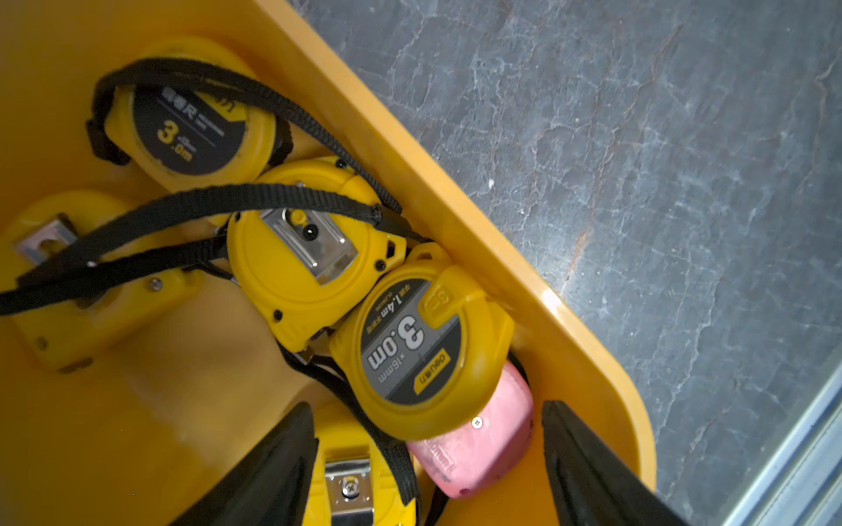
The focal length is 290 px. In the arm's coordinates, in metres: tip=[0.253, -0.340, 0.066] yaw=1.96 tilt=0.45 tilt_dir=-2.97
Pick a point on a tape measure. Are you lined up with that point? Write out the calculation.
Tape measure: at (419, 347)
Where the gripper would land: (425, 421)
Gap right in the picture ~ -0.001 m
Gap up in the picture ~ 0.021 m
Picture right, in the arm's axes = (cos(yaw), sin(yaw)) = (cos(1.96), sin(1.96)) = (-0.379, 0.925)
Picture up, in the arm's axes = (-sin(yaw), cos(yaw)) = (-0.925, -0.379)
Move = gap right * picture right + gap up * picture up = -0.001 * (-0.379, 0.925) + 0.021 * (-0.925, -0.379) = (-0.019, -0.009) m
Goal = tip + move = (0.253, -0.340) + (-0.019, -0.009) = (0.234, -0.349) m
Length of the move = sqrt((-0.019)**2 + (-0.009)**2) = 0.021 m
Lined up (within 0.02 m)? 0.021 >= 0.02, so no
